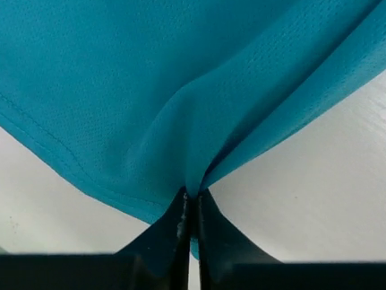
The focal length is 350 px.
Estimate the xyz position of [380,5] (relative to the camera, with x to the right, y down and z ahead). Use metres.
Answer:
(0.053, -0.039, 0.098)

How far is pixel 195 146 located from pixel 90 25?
0.199 feet

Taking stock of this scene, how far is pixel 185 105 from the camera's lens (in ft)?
0.440

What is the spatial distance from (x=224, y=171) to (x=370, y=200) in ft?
0.181

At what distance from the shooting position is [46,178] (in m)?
0.180

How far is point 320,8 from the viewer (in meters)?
0.104

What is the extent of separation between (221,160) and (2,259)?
109 millimetres

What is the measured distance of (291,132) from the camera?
4.90 inches

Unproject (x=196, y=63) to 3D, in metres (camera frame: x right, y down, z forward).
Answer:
(0.001, -0.029, 0.127)

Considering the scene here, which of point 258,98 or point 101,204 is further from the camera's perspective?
point 101,204

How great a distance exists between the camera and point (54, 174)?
6.95 inches

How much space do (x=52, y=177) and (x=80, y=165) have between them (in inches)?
0.81

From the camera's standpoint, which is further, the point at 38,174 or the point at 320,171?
the point at 38,174

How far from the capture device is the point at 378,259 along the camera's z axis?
13.9 cm

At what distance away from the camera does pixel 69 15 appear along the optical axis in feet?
0.439

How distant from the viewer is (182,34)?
0.123 m

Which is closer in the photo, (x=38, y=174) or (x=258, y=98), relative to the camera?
(x=258, y=98)
